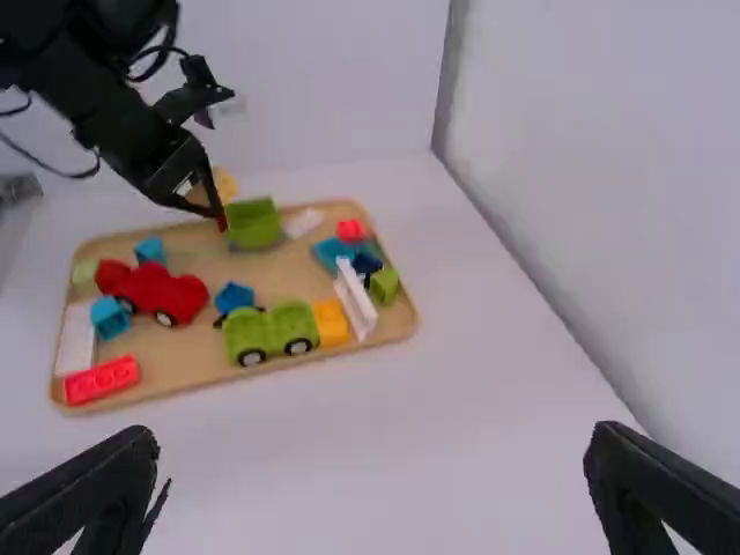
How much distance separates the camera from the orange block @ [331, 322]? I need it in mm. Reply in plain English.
The picture puts the orange block @ [331, 322] at a depth of 494 mm.
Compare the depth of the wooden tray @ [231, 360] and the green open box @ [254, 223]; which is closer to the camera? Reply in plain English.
Between the wooden tray @ [231, 360] and the green open box @ [254, 223], the lens is nearest to the wooden tray.
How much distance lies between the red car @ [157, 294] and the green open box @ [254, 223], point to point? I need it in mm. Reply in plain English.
The vector from the red car @ [157, 294] to the green open box @ [254, 223] has a length of 151 mm.
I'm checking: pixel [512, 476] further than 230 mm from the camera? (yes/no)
yes
